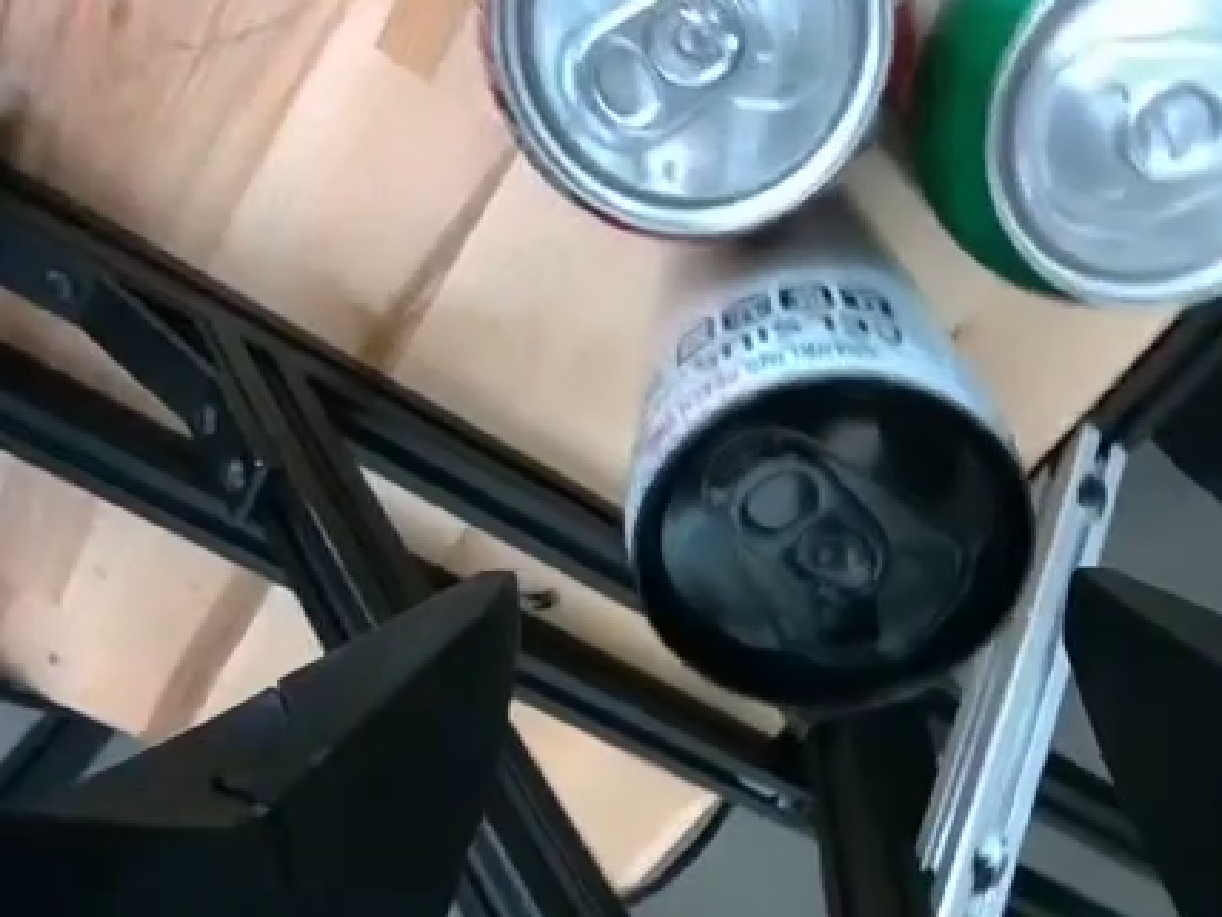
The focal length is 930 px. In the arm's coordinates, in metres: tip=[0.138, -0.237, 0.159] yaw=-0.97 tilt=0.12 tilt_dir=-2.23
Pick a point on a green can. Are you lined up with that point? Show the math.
Green can: pixel (1169, 118)
Where the gripper would land: (785, 525)
Error right in the picture ≈ 0.057 m
Error up in the picture ≈ 0.049 m
Picture right, in the arm's axes = (cos(yaw), sin(yaw)) = (cos(-0.97), sin(-0.97)) = (0.565, -0.825)
Picture up, in the arm's axes = (-sin(yaw), cos(yaw)) = (0.825, 0.565)
Move = error right · picture right + error up · picture up = 0.057 · (0.565, -0.825) + 0.049 · (0.825, 0.565) = (0.073, -0.019) m
Goal = tip + move = (0.138, -0.237) + (0.073, -0.019) = (0.211, -0.256) m
Distance to move = √(0.073² + (-0.019)²) = 0.075 m
Lined up (within 0.02 m)? 0.075 ≥ 0.02, so no
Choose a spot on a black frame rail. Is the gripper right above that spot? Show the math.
Black frame rail: pixel (226, 421)
Where the gripper would land: (785, 525)
Error right in the picture ≈ -0.127 m
Error up in the picture ≈ -0.027 m (measured in the arm's xy plane; from this camera angle, the point appears above the landing spot)
Picture right, in the arm's axes = (cos(yaw), sin(yaw)) = (cos(-0.97), sin(-0.97)) = (0.565, -0.825)
Picture up, in the arm's axes = (-sin(yaw), cos(yaw)) = (0.825, 0.565)
Move = error right · picture right + error up · picture up = -0.127 · (0.565, -0.825) + (-0.027) · (0.825, 0.565) = (-0.094, 0.090) m
Goal = tip + move = (0.138, -0.237) + (-0.094, 0.090) = (0.044, -0.147) m
Distance to move = √((-0.094)² + 0.090²) = 0.130 m
Lined up (within 0.02 m)? 0.130 ≥ 0.02, so no
